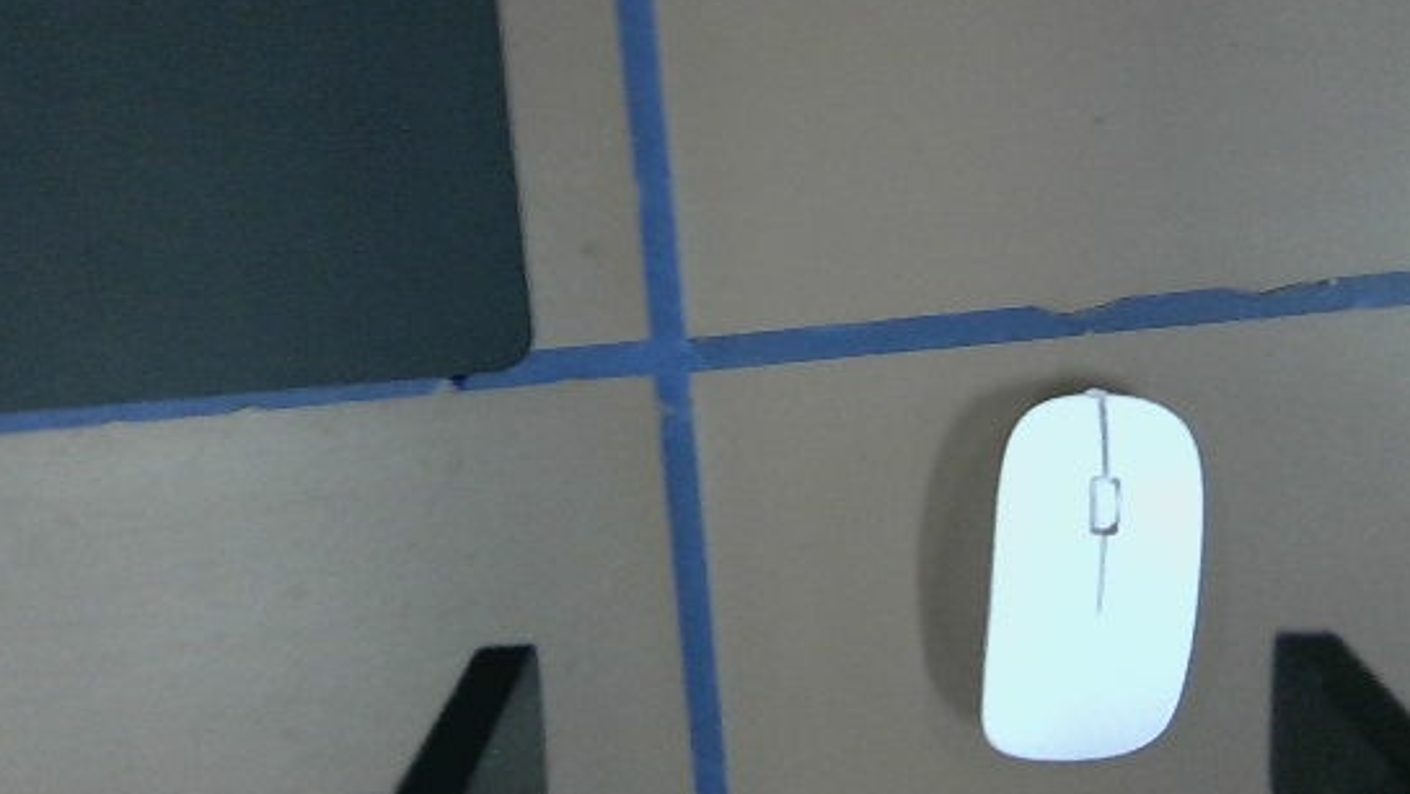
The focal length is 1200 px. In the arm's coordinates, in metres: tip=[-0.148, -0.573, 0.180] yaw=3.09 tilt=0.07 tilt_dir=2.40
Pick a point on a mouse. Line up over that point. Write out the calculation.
Mouse: pixel (1095, 570)
Spot straight below the gripper: (821, 343)
Gap right in the image: about 0.072 m
Gap up in the image: about -0.062 m
Image right, in the arm's axes = (cos(yaw), sin(yaw)) = (cos(3.09), sin(3.09)) = (-0.999, 0.052)
Image up, in the arm's axes = (-sin(yaw), cos(yaw)) = (-0.052, -0.999)
Move = gap right * image right + gap up * image up = 0.072 * (-0.999, 0.052) + (-0.062) * (-0.052, -0.999) = (-0.069, 0.066) m
Goal = tip + move = (-0.148, -0.573) + (-0.069, 0.066) = (-0.217, -0.507) m
Length of the move = sqrt((-0.069)^2 + 0.066^2) = 0.095 m
Lined up before moving (within 0.02 m)? 0.095 >= 0.02, so no
